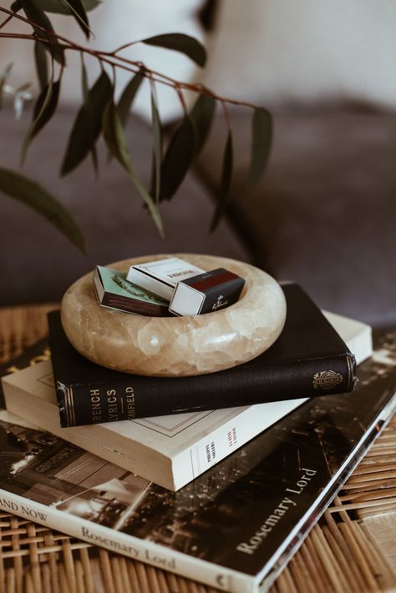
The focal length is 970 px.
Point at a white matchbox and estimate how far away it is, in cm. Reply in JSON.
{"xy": [162, 275], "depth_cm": 63.8}
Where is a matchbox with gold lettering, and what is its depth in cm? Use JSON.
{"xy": [206, 293], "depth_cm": 60.8}
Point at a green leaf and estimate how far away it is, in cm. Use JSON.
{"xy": [124, 157], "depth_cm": 67.1}
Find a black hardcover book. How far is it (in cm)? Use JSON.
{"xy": [224, 389], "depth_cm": 61.3}
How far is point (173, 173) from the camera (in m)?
0.789
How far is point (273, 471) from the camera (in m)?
0.613
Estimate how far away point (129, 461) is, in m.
0.612
